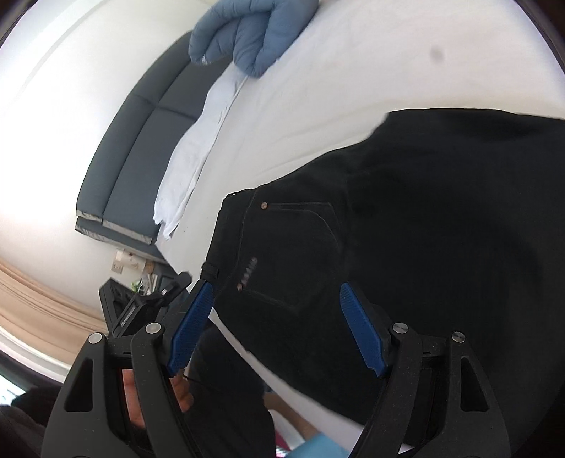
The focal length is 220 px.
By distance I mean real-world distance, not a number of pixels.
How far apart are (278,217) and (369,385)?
0.234 m

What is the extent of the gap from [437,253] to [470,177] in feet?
0.220

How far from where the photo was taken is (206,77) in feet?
5.320

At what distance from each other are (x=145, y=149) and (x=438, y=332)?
1.964 meters

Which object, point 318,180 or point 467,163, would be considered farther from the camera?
point 318,180

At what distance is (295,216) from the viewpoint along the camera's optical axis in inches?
11.07

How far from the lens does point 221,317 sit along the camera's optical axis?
34.0 centimetres

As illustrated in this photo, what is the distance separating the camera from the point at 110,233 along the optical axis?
1324 mm

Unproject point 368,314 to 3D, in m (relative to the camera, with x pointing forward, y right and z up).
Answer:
(0.086, 0.036, -0.037)

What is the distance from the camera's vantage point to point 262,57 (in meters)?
0.832

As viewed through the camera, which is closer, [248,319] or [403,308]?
[403,308]

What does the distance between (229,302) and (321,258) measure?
18.1cm

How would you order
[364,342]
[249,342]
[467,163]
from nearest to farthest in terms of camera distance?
[364,342], [467,163], [249,342]

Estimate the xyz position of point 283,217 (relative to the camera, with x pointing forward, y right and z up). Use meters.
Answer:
(0.299, 0.001, 0.015)

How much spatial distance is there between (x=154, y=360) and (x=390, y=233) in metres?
0.181

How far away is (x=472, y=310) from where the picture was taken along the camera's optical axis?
0.100m

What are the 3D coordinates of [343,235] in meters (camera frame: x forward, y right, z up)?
(0.215, 0.060, -0.006)

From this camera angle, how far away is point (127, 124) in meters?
1.373

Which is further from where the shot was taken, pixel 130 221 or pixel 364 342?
pixel 130 221

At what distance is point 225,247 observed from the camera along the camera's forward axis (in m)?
0.394

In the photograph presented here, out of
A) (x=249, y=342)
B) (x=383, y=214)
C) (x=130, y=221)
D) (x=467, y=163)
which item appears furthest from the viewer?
(x=130, y=221)

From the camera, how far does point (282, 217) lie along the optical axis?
303 mm

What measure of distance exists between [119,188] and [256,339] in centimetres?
169.4
